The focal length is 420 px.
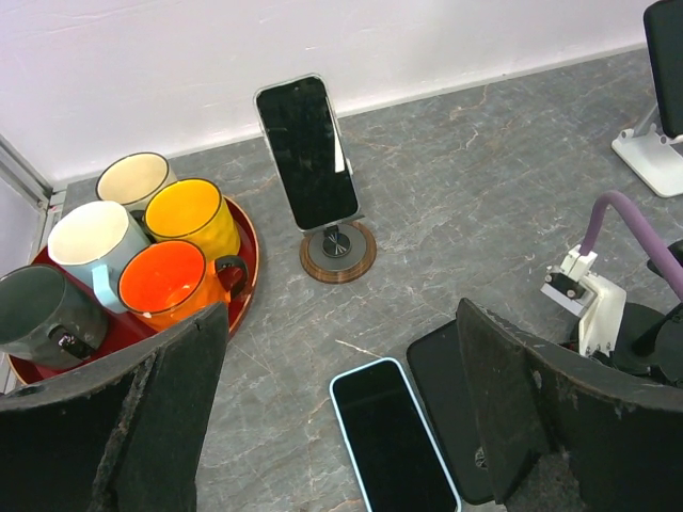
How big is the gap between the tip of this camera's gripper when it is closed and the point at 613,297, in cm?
23.0

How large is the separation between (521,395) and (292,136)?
37.0 centimetres

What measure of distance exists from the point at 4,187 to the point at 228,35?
15.61 inches

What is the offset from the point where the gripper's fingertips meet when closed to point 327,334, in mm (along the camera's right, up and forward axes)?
(-21, -64, 305)

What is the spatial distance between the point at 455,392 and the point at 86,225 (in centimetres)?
40.3

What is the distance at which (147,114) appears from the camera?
62.5 centimetres

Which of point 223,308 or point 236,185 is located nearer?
point 223,308

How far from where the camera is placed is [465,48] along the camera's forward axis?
659 millimetres

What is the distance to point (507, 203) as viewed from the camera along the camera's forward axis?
53.2cm

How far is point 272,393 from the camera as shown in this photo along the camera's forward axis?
1.389 feet

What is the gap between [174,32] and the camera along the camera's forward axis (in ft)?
1.787

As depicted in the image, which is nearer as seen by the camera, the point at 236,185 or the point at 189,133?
the point at 236,185

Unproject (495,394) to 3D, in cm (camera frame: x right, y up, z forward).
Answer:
(3.8, -3.6, 10.8)

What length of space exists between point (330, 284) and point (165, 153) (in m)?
0.392

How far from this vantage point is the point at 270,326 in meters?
0.466

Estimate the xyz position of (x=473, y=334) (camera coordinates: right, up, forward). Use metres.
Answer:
(0.038, -0.023, 0.127)

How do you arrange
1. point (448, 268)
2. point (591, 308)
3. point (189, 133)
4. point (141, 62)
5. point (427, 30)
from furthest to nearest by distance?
point (189, 133)
point (427, 30)
point (141, 62)
point (448, 268)
point (591, 308)

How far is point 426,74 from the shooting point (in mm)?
678

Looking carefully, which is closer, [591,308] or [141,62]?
[591,308]

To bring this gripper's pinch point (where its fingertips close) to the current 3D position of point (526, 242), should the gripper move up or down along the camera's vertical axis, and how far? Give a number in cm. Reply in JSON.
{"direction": "up", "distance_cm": 3.6}

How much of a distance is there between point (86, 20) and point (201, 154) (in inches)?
8.33

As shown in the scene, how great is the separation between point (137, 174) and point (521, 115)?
54.0 centimetres

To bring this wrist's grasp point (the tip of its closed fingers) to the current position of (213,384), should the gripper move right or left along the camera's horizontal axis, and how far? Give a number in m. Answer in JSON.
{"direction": "left", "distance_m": 0.041}

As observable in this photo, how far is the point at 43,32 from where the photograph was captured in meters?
0.511

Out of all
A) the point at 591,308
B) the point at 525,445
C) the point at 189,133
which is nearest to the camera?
the point at 525,445

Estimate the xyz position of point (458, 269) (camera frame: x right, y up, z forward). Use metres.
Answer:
(0.128, -0.013, 0.484)

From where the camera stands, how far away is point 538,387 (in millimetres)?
84
